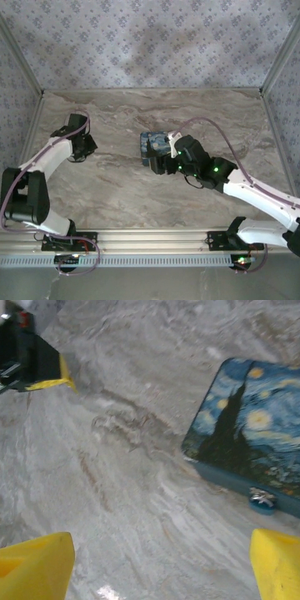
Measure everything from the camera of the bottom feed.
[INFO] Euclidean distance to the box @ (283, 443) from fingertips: 168 millimetres
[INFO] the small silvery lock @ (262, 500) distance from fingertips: 171 millimetres
